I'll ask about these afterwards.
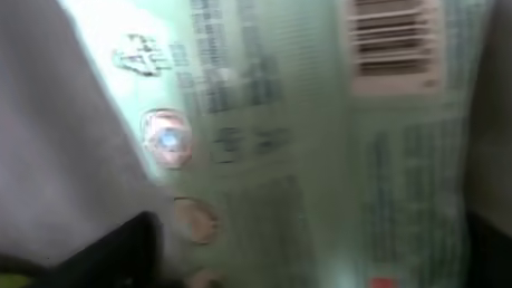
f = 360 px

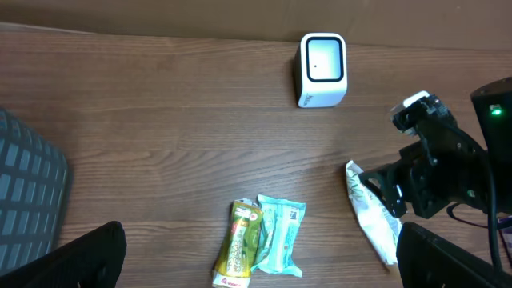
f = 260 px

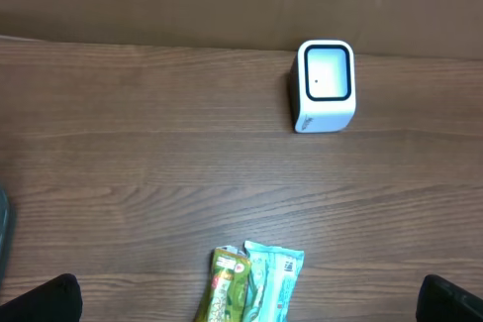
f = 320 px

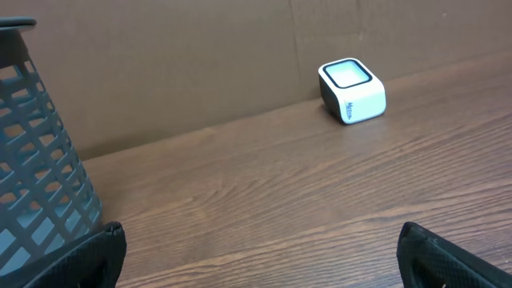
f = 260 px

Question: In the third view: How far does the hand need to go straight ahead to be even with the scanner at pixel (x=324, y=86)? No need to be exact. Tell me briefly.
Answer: The scanner at pixel (x=324, y=86): 0.42 m.

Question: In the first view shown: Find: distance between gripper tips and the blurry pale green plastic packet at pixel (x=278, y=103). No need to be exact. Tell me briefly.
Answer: The fingertips are 0.04 m from the blurry pale green plastic packet at pixel (x=278, y=103).

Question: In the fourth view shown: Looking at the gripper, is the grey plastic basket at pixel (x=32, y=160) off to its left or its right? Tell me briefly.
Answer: Confirmed: left.

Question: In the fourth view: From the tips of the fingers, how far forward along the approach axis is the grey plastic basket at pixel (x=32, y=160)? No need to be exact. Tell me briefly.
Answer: The grey plastic basket at pixel (x=32, y=160): 0.15 m.

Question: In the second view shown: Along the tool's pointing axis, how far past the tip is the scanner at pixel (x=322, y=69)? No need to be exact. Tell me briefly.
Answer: Around 0.43 m forward.

